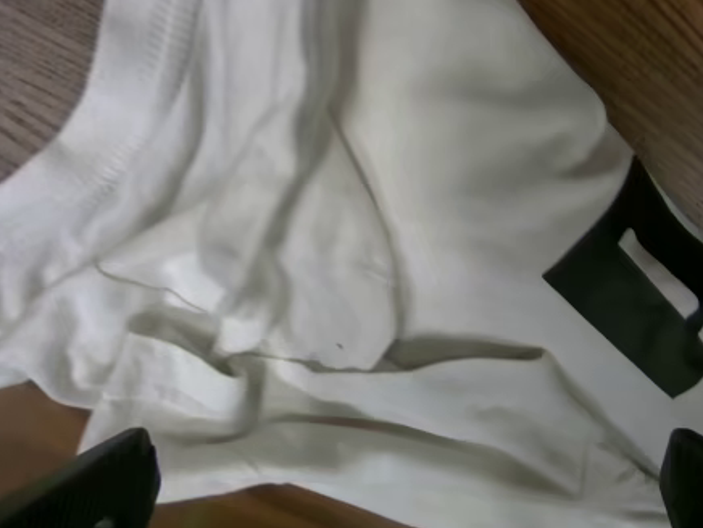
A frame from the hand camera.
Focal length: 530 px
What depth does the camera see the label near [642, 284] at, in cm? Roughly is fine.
18
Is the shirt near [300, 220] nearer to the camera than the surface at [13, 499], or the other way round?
surface at [13, 499]
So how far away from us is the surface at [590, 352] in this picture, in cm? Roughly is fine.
20
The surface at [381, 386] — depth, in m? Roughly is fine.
0.21
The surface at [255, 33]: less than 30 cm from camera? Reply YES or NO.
YES.
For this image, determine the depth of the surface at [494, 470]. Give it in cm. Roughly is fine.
23
